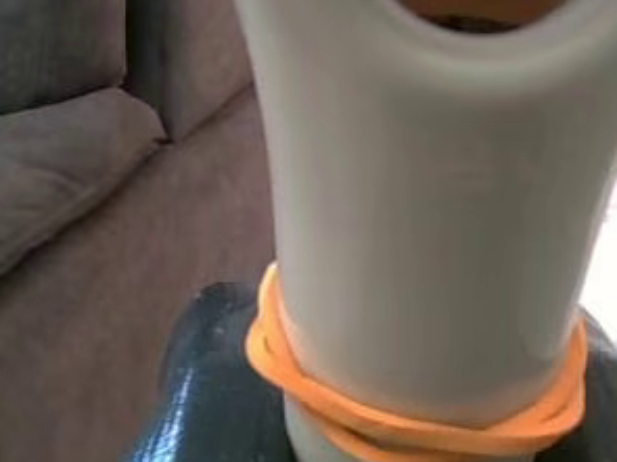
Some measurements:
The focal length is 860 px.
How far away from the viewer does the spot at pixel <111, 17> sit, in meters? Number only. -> 0.834
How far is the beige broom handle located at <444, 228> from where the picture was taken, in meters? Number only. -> 0.062
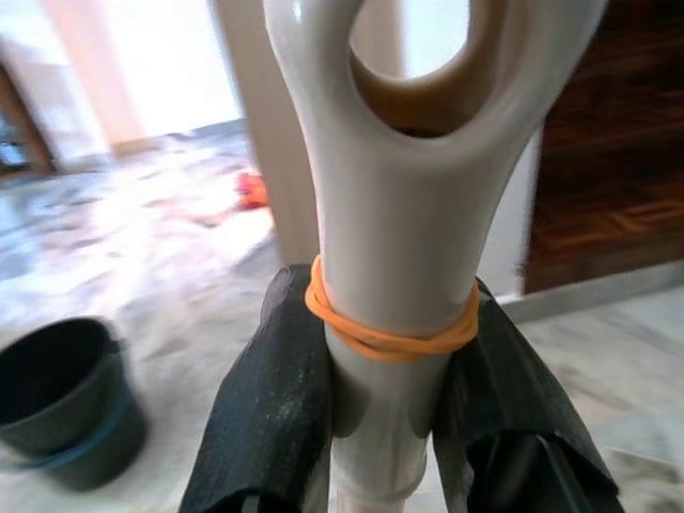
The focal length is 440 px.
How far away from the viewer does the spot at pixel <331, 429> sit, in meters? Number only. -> 0.064
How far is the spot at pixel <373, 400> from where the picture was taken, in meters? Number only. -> 0.067
